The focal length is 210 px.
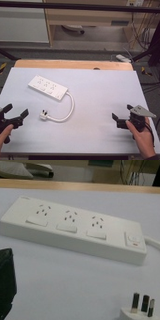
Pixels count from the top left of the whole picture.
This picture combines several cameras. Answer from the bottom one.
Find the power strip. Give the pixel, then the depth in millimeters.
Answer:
(74, 227), 301 millimeters

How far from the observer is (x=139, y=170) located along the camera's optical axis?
175.6 centimetres

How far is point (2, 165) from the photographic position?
71.32 inches

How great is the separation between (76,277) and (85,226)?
87 millimetres

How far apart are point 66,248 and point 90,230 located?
4.7 cm

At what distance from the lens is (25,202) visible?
0.335 metres

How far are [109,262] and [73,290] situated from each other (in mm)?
79

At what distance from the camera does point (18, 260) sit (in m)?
0.265

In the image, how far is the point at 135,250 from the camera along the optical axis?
0.290 metres

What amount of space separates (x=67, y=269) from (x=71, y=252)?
35 millimetres

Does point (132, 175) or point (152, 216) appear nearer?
point (152, 216)

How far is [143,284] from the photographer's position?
0.273 m

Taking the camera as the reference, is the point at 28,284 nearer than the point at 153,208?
Yes

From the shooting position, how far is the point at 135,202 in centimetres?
48.6

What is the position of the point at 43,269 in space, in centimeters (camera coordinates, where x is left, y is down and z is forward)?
(4.6, 3.8, 26.0)

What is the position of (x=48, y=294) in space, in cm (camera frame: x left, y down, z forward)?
(3.6, 6.1, 23.1)

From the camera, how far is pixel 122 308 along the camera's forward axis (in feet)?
0.699

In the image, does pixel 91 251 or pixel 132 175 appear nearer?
pixel 91 251
